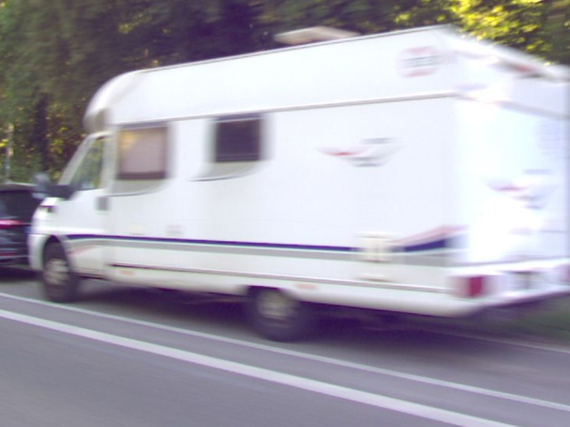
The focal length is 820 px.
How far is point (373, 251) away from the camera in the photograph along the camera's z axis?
677 cm

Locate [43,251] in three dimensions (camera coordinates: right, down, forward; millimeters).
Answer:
(-2984, 443, 10508)

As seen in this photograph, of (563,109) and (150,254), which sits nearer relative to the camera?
(563,109)

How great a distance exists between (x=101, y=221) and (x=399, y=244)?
420cm

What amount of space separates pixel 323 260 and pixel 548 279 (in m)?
2.01

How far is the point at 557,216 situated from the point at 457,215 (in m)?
1.70

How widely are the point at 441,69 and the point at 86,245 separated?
5.11 m

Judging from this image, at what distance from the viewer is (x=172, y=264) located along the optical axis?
8507mm

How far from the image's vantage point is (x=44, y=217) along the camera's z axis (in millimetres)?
10487

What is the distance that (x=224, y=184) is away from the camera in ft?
26.2

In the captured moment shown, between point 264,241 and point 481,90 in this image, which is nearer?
point 481,90

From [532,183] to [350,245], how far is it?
5.60 ft

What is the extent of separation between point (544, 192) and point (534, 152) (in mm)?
377

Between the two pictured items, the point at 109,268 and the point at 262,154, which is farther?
the point at 109,268

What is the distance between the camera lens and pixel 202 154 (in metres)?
8.23

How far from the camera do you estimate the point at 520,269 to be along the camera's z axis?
684 cm

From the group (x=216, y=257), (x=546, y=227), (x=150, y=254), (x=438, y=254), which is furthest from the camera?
(x=150, y=254)

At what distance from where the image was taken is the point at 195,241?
8308 millimetres

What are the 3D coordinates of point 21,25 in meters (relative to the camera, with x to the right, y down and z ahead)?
(-6.46, -4.54, 20.45)

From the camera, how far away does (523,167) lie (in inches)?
276

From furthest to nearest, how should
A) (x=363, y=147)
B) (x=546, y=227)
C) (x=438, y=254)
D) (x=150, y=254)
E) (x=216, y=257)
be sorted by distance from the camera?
(x=150, y=254) → (x=216, y=257) → (x=546, y=227) → (x=363, y=147) → (x=438, y=254)

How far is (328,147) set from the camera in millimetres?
7144

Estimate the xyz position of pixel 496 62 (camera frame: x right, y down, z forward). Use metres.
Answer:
(1.74, -1.21, 6.60)
